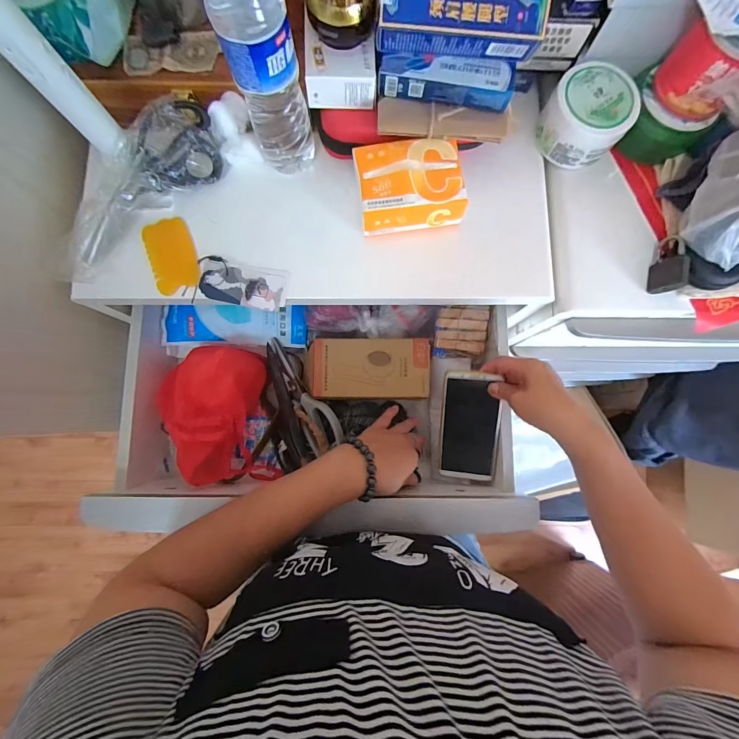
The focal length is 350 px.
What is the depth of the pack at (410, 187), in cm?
39.4
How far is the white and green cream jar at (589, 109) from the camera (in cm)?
41.2
